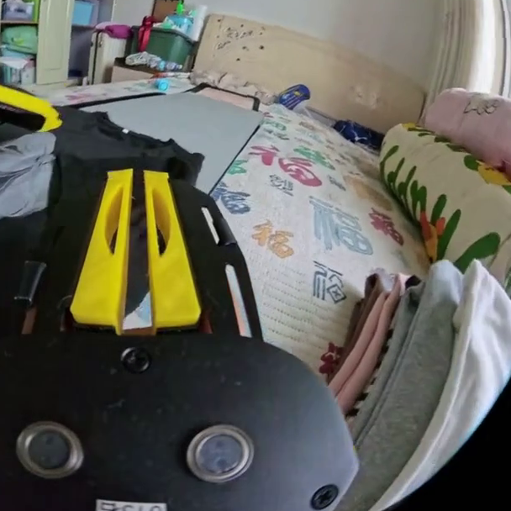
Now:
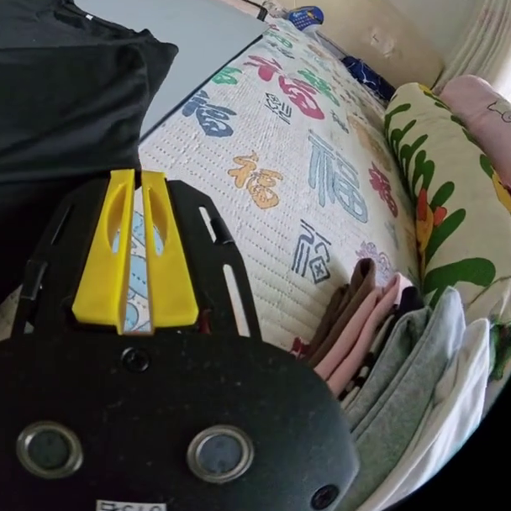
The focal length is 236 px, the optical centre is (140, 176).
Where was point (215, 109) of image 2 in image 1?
[234, 194]
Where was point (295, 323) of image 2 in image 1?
[326, 332]
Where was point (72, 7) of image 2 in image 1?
[109, 123]
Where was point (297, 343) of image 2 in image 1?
[332, 347]
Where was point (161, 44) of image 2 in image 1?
[190, 154]
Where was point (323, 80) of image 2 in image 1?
[318, 151]
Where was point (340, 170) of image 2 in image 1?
[341, 220]
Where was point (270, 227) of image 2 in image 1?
[290, 269]
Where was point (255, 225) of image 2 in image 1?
[279, 269]
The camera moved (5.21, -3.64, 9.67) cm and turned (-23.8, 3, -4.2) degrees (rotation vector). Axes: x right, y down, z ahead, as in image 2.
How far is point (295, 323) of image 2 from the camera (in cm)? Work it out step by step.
In image 1: (326, 332)
Lens distortion: too large to triangulate
Depth by eye ~ 17.9 cm
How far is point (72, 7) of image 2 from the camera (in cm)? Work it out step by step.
In image 1: (109, 123)
Lens distortion: too large to triangulate
Depth by eye ~ 42.0 cm
